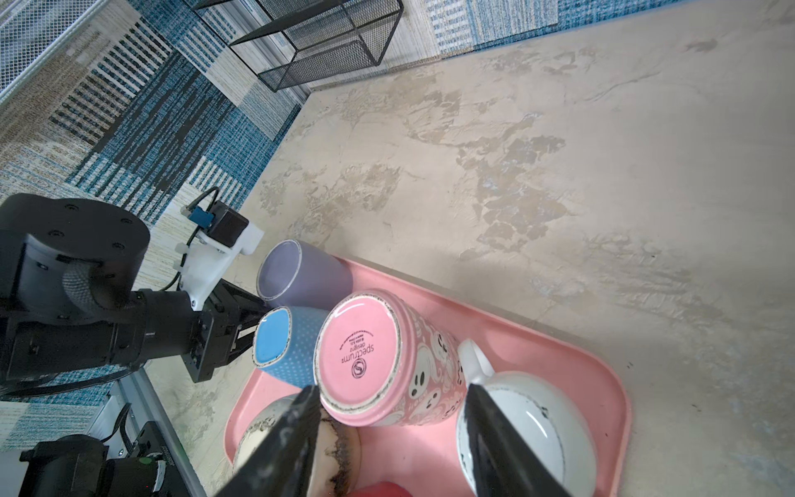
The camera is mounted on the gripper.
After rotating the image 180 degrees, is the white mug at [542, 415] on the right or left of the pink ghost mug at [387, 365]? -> left
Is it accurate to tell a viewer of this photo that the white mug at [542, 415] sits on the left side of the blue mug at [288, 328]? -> no
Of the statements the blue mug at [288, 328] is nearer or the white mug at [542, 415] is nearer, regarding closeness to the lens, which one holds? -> the white mug is nearer
